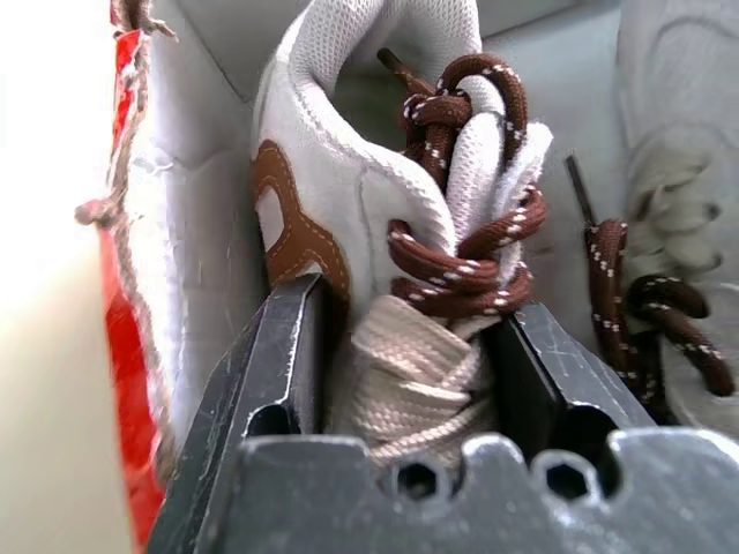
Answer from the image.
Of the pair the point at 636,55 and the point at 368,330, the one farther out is the point at 636,55.
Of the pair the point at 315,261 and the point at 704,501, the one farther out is the point at 315,261.
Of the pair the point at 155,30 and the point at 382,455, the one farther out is the point at 155,30.
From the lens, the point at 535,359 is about 6.6 centimetres away.
